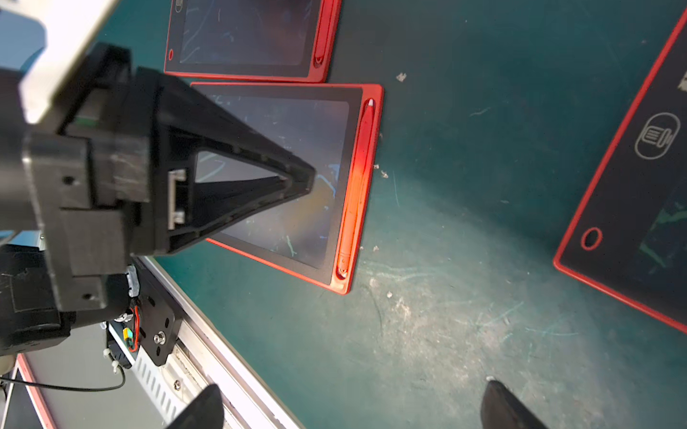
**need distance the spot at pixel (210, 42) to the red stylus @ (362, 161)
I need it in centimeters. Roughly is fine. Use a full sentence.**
In the real scene, the spot at pixel (210, 42) and the red stylus @ (362, 161) are separated by 22 centimeters, point to point.

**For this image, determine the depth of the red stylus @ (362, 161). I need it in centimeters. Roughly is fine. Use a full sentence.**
The distance from the camera to the red stylus @ (362, 161) is 24 centimeters.

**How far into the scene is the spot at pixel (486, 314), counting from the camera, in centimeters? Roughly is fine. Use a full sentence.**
Looking through the camera, the spot at pixel (486, 314) is about 19 centimeters away.

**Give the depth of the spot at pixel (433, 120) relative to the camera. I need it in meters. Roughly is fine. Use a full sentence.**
The z-distance from the camera to the spot at pixel (433, 120) is 0.21 meters.

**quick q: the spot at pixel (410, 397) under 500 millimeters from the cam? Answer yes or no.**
Yes.

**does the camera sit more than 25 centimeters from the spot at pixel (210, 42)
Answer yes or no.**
Yes.

